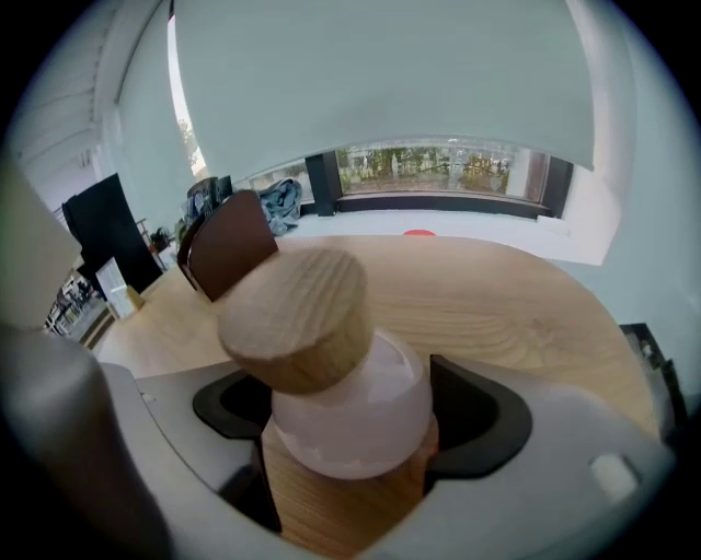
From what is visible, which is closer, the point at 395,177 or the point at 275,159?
the point at 275,159

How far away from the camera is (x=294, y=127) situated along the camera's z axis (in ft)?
1.440

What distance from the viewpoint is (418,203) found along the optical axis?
1.861ft

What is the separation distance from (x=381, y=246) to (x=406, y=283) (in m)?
0.091

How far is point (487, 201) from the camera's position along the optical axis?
47.5 centimetres

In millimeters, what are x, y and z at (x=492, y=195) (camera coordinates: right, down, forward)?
(566, -329, 516)

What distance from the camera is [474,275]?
0.168 m

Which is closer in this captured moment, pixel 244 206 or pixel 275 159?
pixel 244 206

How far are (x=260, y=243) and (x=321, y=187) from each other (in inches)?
16.79

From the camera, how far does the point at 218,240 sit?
0.647ft

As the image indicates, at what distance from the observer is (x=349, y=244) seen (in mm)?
272

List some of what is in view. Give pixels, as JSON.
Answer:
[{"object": "small frosted pinkish jar", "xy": [351, 421]}, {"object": "wooden cork lid", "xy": [294, 317]}]

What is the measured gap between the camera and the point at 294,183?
2.071ft

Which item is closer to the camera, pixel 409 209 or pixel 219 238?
pixel 219 238

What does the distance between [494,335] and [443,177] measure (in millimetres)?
712

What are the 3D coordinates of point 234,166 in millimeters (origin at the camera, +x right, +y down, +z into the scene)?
(-578, -535, 619)

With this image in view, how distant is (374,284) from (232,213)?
0.757 ft

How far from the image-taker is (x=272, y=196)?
24.07 inches
